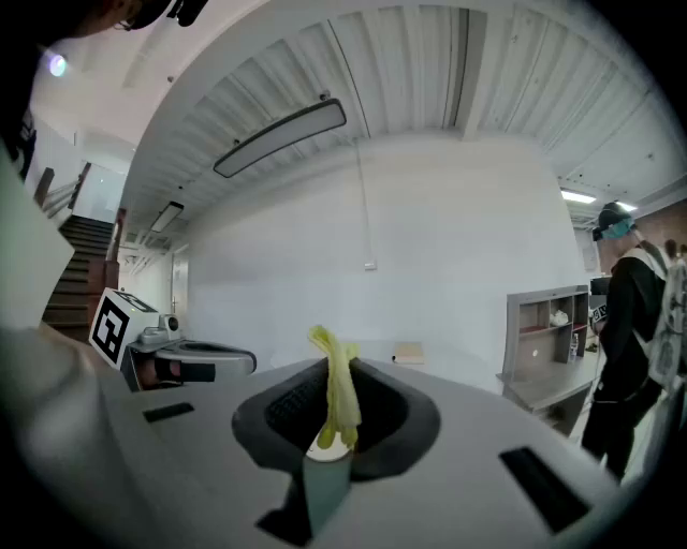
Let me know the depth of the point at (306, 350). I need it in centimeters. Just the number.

130.9

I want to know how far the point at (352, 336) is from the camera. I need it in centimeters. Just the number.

120.2

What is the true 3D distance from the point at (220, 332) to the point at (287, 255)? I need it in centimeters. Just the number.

137.8

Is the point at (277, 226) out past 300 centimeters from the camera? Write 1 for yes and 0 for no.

0

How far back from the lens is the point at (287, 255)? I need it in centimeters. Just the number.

145.3

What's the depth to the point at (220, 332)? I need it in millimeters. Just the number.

1692

